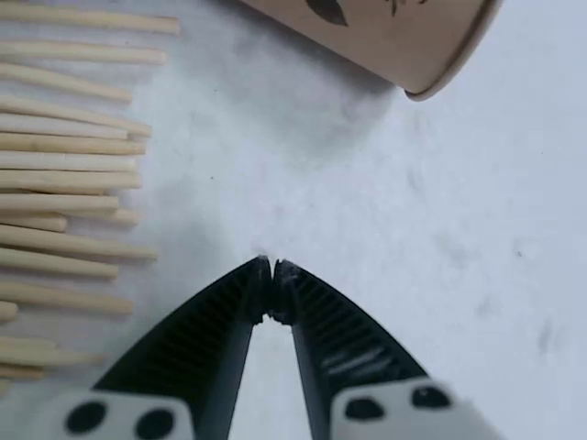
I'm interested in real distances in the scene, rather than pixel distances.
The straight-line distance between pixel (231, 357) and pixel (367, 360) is 1.2 in.
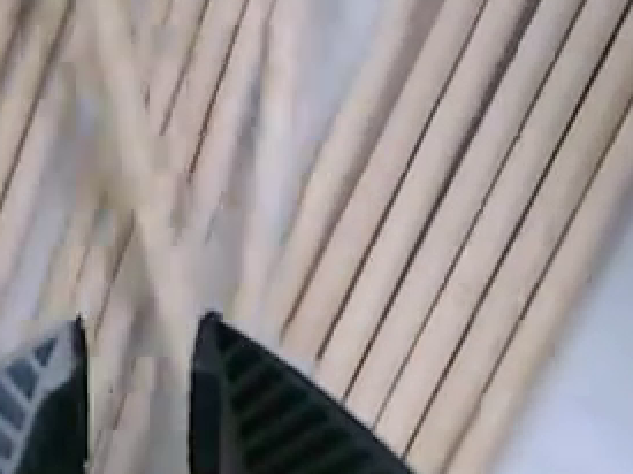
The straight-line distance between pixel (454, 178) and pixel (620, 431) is 1.7 in.
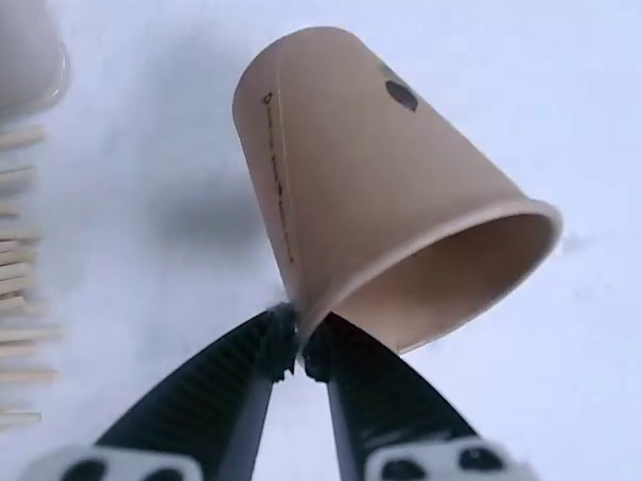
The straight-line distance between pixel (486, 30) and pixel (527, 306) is 5.9 in.
